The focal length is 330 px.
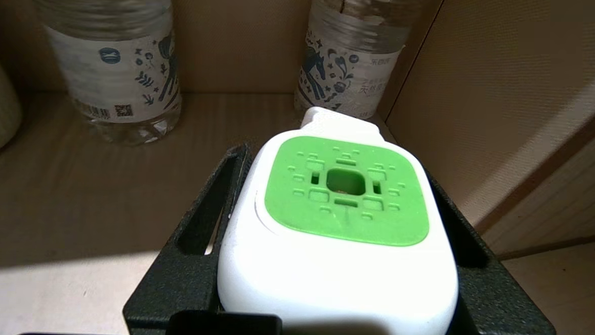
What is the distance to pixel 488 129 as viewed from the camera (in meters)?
0.194

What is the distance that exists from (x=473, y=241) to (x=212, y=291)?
0.220 ft

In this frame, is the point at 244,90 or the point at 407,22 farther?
the point at 244,90

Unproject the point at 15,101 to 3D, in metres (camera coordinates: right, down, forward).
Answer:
(-0.189, -0.044, 0.214)

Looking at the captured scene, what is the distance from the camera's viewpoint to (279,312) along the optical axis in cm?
6.4

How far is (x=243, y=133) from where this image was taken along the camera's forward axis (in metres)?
0.254

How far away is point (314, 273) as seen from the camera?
6.4cm

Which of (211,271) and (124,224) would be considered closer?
(211,271)

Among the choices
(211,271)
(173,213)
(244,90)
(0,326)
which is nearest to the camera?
(211,271)

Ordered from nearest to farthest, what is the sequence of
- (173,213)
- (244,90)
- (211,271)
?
(211,271), (173,213), (244,90)

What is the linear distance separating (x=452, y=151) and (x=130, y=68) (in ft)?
0.695

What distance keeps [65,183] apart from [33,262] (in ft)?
0.178

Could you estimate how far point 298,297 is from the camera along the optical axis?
6.3 cm

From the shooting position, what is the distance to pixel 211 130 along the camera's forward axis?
251 mm

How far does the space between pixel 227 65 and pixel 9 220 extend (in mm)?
173

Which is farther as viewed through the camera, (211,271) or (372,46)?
(372,46)

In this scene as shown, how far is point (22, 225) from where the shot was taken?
0.175 meters

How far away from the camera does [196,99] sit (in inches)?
10.76

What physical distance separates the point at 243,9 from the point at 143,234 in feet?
0.522

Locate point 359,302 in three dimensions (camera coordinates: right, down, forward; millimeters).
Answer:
(12, 26, 63)

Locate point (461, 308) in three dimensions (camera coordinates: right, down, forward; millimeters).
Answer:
(36, 31, 71)

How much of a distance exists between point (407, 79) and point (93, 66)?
0.224m

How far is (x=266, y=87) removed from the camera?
0.285 m
